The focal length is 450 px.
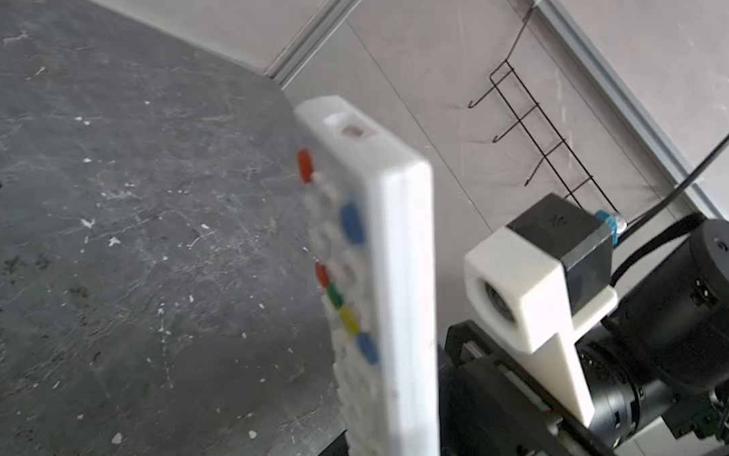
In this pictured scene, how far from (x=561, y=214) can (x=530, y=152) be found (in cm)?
68.3

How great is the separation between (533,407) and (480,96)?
72.4 cm

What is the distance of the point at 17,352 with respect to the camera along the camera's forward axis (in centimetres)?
32.6

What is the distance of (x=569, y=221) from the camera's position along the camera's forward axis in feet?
0.49

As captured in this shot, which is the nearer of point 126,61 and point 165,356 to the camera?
point 165,356

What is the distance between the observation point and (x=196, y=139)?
633 mm

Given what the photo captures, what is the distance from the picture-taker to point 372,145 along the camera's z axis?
9.3 cm

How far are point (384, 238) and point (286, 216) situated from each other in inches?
23.69

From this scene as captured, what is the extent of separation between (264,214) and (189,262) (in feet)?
0.55

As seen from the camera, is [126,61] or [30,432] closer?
[30,432]

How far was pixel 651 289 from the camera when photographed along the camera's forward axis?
202mm

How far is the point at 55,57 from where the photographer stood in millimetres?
529

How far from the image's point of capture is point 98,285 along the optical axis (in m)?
0.40

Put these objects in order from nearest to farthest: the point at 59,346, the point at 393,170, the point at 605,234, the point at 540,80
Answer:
the point at 393,170 → the point at 605,234 → the point at 59,346 → the point at 540,80

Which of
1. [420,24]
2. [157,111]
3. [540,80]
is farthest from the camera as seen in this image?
[420,24]

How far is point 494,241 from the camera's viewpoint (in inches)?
6.13

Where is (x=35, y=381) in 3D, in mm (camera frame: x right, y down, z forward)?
(-214, 95, 322)

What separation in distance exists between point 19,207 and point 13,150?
0.191 ft

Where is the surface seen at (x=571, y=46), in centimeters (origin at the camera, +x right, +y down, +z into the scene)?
(34.6, -28.1, 73.1)

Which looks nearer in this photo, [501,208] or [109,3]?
[109,3]

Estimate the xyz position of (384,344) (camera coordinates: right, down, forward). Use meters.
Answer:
(0.005, 0.025, 0.102)

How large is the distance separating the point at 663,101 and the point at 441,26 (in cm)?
40.8

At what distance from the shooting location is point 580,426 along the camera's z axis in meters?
0.18
